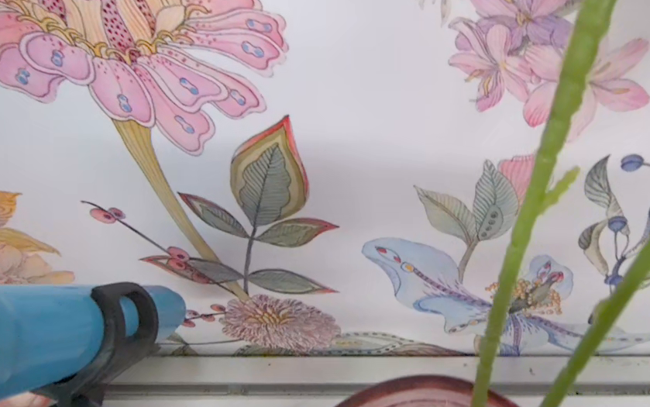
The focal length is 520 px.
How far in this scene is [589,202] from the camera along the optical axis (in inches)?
10.74

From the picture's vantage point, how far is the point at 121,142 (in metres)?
0.303

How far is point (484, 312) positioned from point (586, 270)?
0.083 meters

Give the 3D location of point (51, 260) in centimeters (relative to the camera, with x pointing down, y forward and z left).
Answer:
(3.4, 39.4, 16.8)

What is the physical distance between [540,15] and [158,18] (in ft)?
0.533

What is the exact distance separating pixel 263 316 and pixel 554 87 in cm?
27.1

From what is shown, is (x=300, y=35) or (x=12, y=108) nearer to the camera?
(x=300, y=35)

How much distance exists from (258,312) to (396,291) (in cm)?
10.6

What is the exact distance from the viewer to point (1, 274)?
1.358ft

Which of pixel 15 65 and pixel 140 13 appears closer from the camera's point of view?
pixel 140 13

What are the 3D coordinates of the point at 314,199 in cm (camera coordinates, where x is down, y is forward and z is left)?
(-0.2, 30.9, 0.3)

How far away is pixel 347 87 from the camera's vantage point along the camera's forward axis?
0.250 m

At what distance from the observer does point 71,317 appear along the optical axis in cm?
21.1

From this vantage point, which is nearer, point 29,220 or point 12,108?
point 12,108

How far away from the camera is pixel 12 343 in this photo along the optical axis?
16.2 centimetres

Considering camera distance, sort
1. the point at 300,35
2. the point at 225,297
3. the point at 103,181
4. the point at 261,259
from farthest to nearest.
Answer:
the point at 225,297 > the point at 261,259 > the point at 103,181 > the point at 300,35

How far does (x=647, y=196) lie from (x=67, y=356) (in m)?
0.277

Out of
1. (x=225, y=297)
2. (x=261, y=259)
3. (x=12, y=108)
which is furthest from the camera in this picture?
(x=225, y=297)

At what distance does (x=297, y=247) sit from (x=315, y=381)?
0.138 m

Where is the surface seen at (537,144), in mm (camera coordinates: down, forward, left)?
(-29, 251, -110)

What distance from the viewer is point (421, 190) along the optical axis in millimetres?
289

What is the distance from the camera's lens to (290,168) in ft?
0.968

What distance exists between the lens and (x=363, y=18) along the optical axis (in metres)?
0.223
